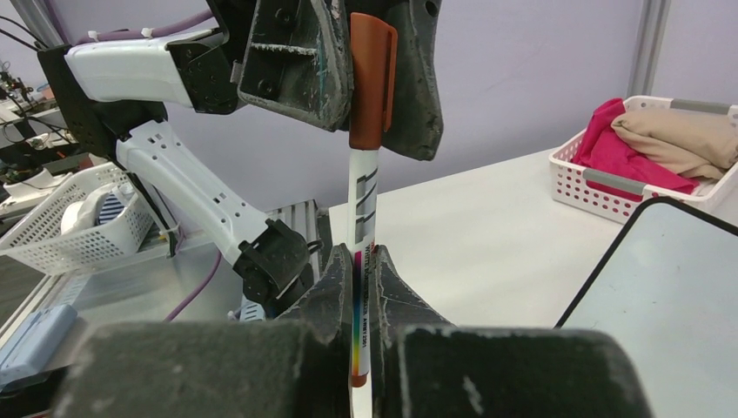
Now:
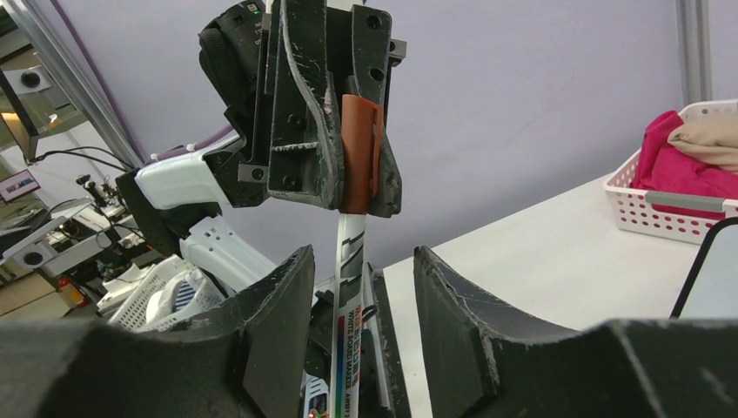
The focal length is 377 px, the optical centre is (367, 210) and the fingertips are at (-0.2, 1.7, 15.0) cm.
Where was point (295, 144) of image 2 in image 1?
[284, 45]
